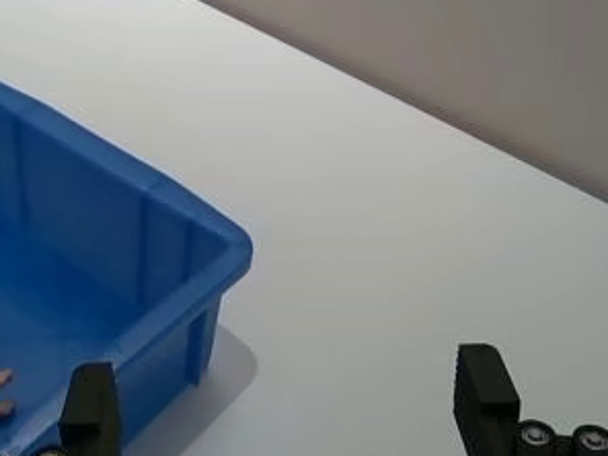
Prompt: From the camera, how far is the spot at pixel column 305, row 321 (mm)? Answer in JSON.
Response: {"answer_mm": 378}

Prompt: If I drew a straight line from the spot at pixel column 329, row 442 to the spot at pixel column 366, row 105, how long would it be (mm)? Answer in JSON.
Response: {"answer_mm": 250}

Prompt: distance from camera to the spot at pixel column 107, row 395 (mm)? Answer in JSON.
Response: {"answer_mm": 162}

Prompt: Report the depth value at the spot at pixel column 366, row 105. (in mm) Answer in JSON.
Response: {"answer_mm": 518}

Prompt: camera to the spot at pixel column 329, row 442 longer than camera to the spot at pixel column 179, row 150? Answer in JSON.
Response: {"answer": false}

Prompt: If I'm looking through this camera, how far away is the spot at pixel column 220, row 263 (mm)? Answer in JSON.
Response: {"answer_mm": 295}

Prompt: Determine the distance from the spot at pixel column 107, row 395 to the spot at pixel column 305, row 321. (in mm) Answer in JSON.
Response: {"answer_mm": 220}

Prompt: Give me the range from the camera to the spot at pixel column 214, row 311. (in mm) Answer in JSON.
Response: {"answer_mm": 314}

